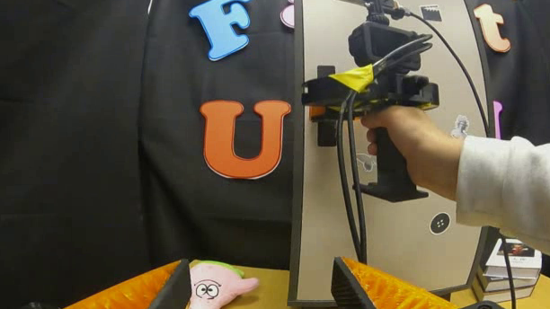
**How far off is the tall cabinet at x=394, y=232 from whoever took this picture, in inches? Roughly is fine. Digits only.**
18

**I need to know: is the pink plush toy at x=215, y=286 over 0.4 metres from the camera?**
yes

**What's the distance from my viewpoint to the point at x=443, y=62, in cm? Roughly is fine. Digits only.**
44

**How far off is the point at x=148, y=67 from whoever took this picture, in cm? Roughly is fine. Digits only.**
97

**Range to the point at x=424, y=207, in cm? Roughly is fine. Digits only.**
45

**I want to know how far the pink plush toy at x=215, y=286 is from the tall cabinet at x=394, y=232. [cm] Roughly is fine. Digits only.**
42

